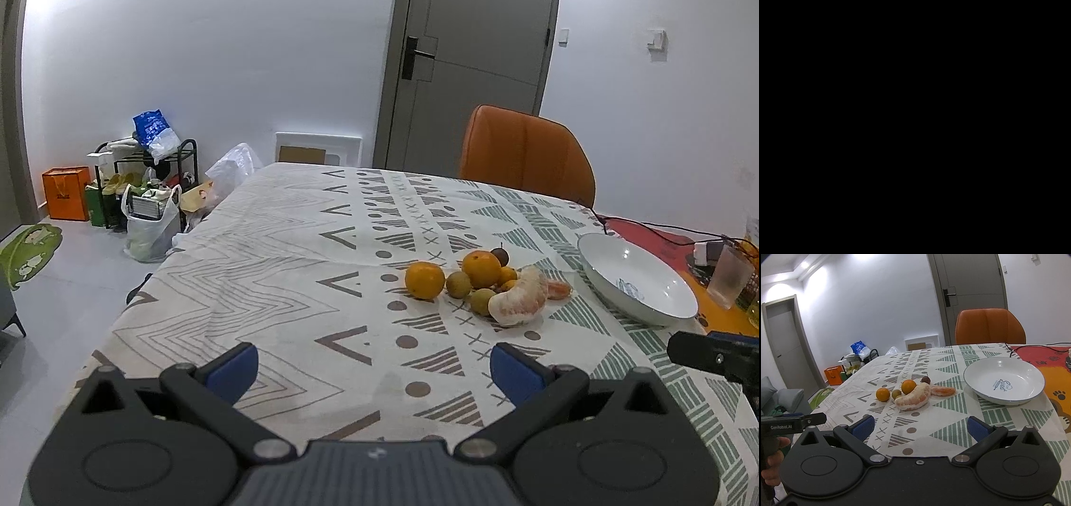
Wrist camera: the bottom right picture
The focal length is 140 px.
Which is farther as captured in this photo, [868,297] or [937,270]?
[868,297]

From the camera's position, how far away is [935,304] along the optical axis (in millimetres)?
1612

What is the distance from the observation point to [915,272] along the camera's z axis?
1.42m

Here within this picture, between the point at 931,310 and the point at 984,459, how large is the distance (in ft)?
6.10

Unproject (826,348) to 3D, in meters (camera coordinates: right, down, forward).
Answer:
(-1.745, -0.629, 2.242)

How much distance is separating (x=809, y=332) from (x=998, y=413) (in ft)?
10.08

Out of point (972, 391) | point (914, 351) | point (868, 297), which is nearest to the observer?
point (972, 391)

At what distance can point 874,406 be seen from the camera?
0.36m

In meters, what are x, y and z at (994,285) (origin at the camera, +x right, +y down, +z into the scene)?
(0.901, -1.183, 1.303)

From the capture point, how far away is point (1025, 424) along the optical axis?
20.6cm

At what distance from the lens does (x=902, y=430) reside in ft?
0.89

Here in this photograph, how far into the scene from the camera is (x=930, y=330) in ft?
5.89

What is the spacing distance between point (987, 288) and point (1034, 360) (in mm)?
1475

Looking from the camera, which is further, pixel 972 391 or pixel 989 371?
pixel 989 371

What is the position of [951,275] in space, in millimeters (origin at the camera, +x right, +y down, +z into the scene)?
(382, -1277, 1373)

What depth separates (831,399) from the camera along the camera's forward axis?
44.5cm

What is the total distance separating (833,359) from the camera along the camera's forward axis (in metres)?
2.33

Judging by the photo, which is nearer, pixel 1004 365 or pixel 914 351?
pixel 1004 365

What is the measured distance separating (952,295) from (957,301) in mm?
103

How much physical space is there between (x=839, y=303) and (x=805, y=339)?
1.01m

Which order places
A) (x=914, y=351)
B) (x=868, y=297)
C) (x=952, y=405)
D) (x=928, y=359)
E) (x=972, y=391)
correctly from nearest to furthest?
(x=952, y=405) → (x=972, y=391) → (x=928, y=359) → (x=914, y=351) → (x=868, y=297)

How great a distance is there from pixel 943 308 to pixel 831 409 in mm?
1678

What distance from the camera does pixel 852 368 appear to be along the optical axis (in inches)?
85.13
